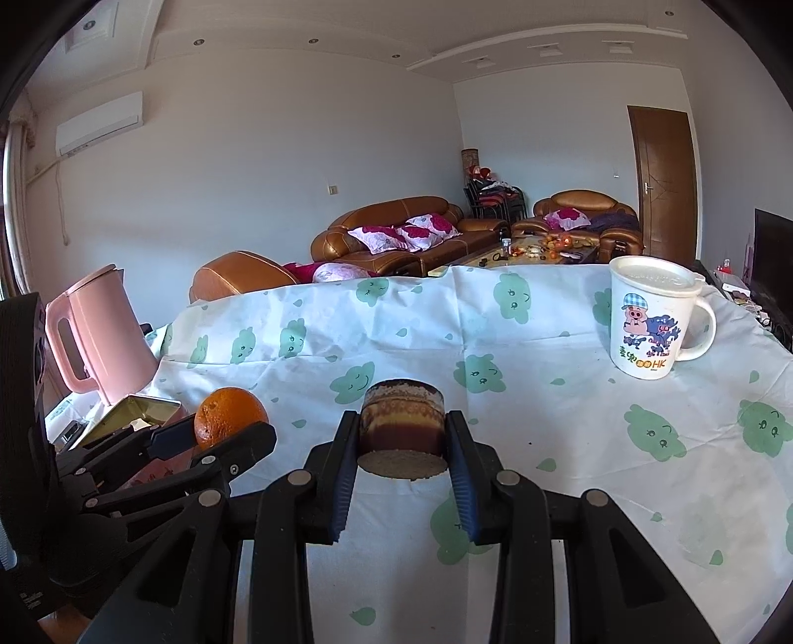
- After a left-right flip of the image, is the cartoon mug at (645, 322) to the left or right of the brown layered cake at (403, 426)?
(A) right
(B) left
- B
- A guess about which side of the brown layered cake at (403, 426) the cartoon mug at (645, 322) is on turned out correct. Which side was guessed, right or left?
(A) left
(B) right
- B
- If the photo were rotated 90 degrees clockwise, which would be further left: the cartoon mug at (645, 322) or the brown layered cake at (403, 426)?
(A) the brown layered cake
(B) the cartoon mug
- A
